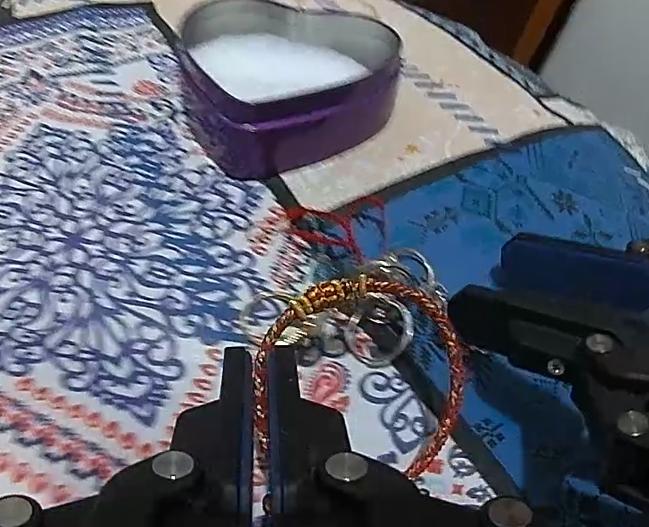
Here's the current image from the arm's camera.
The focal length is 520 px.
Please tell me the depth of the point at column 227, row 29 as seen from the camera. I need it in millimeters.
223 millimeters, roughly.

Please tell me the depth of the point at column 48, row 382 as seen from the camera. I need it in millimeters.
120 millimeters, roughly.

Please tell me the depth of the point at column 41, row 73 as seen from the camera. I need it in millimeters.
215 millimeters, roughly.

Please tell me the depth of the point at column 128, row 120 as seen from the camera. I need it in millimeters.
208 millimeters, roughly.

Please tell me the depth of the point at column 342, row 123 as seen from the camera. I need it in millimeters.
197 millimeters, roughly.

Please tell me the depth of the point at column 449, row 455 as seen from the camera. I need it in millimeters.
136 millimeters, roughly.

